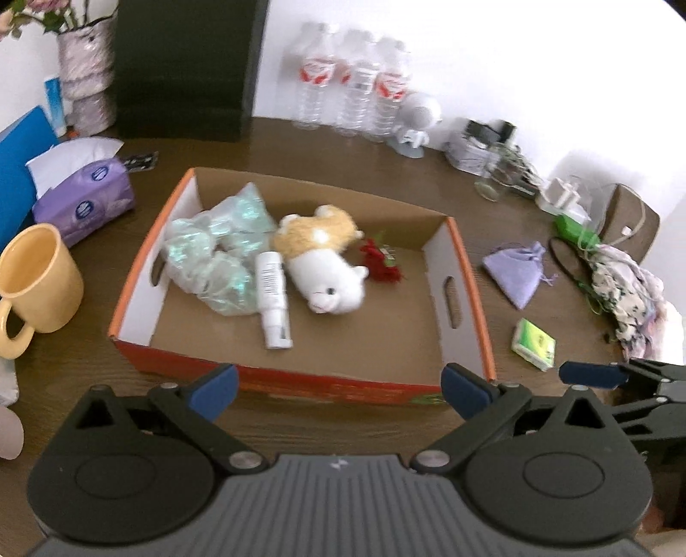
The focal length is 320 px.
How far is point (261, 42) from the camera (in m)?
0.437
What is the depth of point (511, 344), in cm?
38.9
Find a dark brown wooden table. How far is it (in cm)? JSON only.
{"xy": [343, 146], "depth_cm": 57.9}
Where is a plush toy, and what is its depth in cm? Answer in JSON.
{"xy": [322, 262], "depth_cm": 32.1}
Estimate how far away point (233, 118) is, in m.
0.469
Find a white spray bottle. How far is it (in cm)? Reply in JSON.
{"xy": [275, 296], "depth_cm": 30.7}
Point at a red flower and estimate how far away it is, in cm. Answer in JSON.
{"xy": [380, 262], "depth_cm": 35.8}
